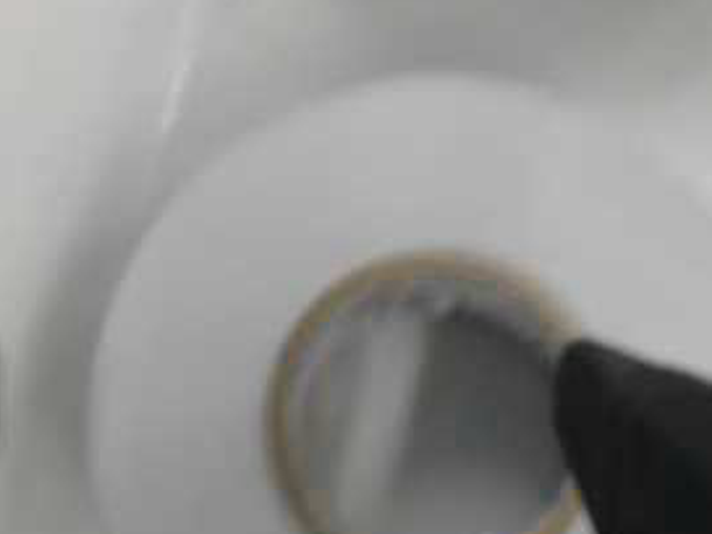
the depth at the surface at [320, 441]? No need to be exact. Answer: I'd say 19 cm.
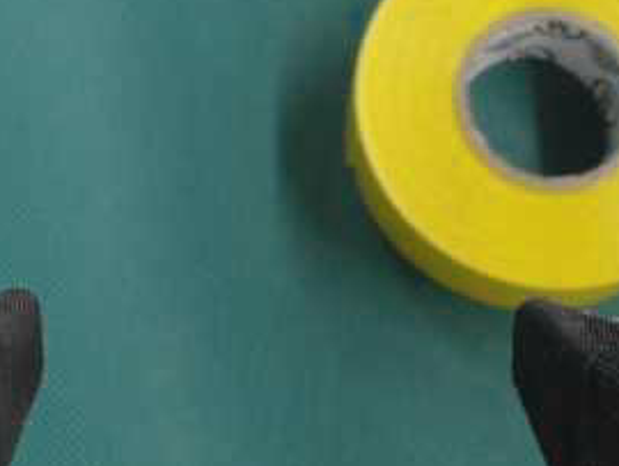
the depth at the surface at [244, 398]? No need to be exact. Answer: I'd say 27 cm.
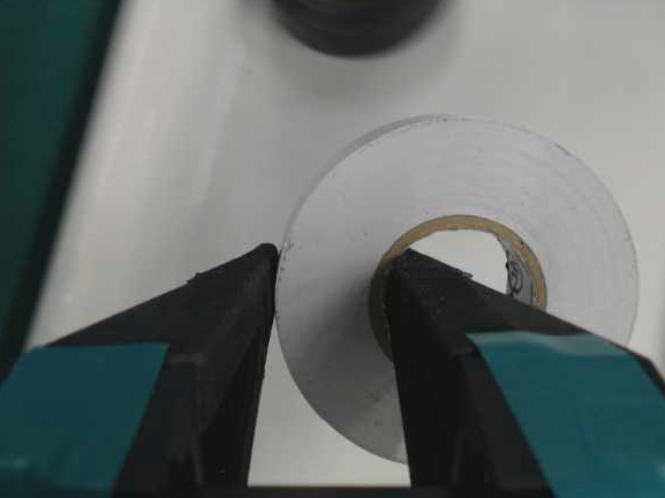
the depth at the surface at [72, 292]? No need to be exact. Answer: I'd say 22 cm.
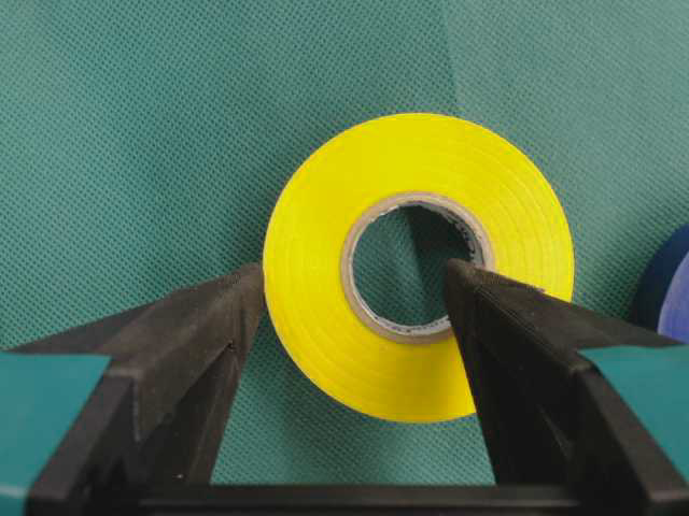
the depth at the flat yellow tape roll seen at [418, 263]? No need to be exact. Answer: I'd say 18 cm.
